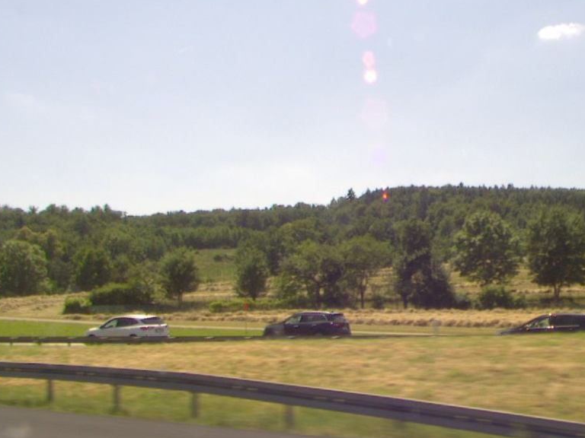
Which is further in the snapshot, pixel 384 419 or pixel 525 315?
pixel 525 315

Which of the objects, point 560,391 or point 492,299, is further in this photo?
point 492,299

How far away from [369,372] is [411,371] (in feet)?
3.10

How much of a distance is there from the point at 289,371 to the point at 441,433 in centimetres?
718

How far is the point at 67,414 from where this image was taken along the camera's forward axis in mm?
12972

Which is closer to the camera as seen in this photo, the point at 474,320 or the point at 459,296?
the point at 474,320

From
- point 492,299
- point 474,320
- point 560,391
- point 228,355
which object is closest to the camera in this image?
point 560,391

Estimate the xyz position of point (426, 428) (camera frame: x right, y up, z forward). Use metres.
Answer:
(1.86, -2.80, 10.02)

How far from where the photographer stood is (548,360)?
1425 cm

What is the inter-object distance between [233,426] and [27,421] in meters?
3.22

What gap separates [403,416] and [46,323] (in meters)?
68.4

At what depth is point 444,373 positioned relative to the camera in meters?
14.6

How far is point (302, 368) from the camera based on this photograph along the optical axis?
54.7 ft

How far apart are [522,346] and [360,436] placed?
6.95 meters

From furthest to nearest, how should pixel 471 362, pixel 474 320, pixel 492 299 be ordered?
1. pixel 492 299
2. pixel 474 320
3. pixel 471 362

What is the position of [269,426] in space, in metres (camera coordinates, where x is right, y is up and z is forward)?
(-0.34, -2.97, 10.94)

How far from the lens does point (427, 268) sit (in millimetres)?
78606

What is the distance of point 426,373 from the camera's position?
14.8 metres

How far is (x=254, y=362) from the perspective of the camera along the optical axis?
17994 millimetres

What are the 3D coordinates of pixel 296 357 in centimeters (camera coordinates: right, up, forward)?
(13, -324, 1813)

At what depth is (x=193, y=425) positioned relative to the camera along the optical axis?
36.8ft

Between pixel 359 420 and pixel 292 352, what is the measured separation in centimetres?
802

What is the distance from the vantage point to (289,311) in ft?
254
